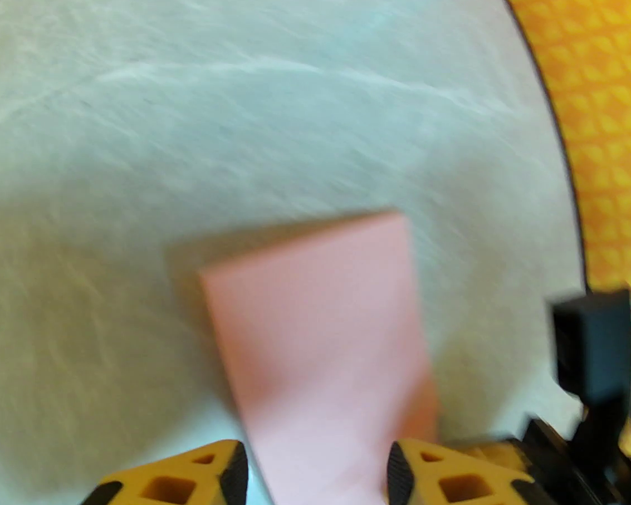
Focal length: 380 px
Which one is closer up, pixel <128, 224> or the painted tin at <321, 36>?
Not in view
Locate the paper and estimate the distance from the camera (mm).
<319, 328>, 135 mm
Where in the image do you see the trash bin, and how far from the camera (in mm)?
Not found
